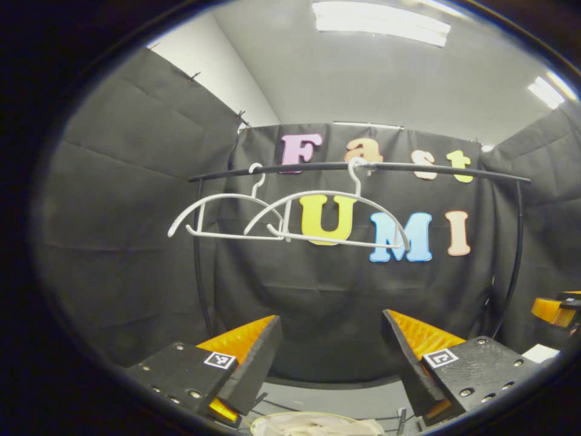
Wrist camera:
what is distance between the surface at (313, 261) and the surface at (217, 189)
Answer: 0.776 m
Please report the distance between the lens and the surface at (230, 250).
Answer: 1.060 m
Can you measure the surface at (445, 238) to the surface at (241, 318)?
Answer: 1.269 m
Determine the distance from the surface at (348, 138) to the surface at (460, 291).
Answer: 1.239 m
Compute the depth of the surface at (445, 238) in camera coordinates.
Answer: 0.784 m
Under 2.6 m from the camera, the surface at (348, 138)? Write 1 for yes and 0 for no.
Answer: 1
